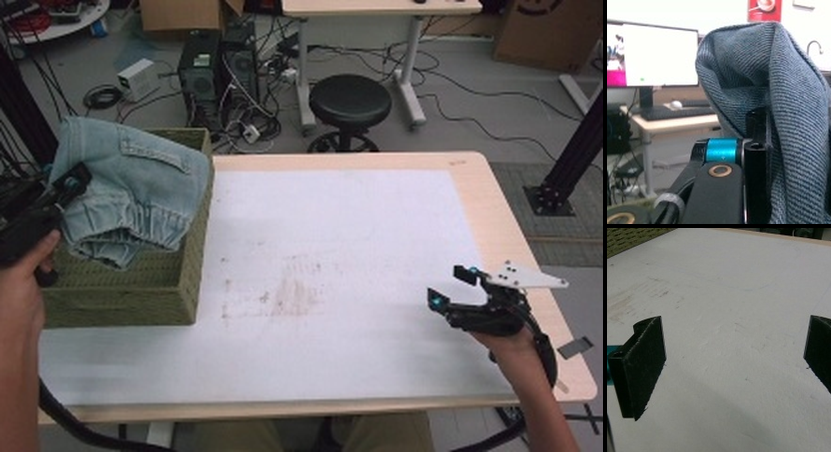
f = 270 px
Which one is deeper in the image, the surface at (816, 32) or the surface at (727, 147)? the surface at (816, 32)
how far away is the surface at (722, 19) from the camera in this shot 3.33 m
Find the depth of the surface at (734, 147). 0.09 m
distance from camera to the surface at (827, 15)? 3.74 m
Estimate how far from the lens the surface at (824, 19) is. 3.73 m
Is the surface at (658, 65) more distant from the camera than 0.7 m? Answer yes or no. yes
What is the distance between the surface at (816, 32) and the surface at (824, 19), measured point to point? 0.23 m
